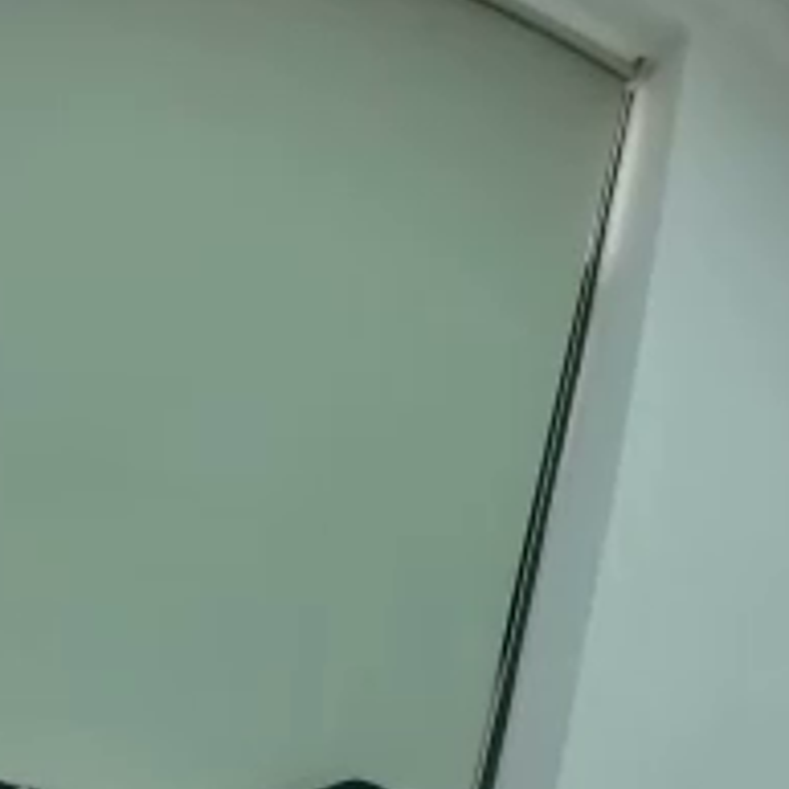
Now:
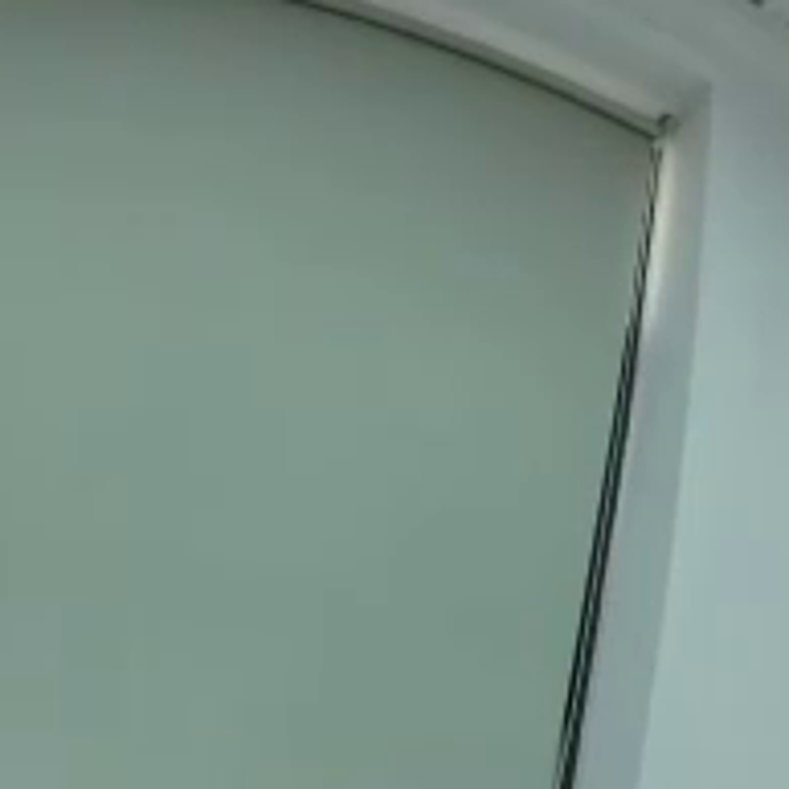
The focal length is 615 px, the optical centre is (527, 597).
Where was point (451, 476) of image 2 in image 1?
[399, 400]
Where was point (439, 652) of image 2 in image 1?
[378, 576]
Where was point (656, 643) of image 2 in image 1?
[595, 576]
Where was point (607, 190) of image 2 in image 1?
[576, 128]
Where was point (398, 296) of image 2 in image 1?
[355, 217]
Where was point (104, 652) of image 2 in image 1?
[36, 562]
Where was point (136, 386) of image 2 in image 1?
[83, 293]
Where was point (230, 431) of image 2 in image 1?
[176, 342]
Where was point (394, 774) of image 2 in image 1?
[327, 698]
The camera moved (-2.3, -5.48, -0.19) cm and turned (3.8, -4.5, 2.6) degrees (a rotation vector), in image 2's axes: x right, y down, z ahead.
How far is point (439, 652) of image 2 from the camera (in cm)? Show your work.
Same point in image 1: (378, 576)
Lens distortion: small
Corrected for the turn = (378, 576) rotated by (-3.8, 4.5, -2.6) degrees = (428, 622)
Shift in y = 622 - 652 = -30 px
Pixels from centre = 622 - 597 = 25 px
Depth = (focal length · move down - pixels from centre · move ahead) / shift = (615 · (-5.48) - 25 · (-0.19)) / (-30) = (-3370.2 - (-4.75)) / (-30) = -3365.45 / (-30) = 112.2 cm
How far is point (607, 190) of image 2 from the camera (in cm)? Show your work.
Same point in image 1: (576, 128)
Lens distortion: too large to triangulate
Depth by eye ≈ 133.9 cm
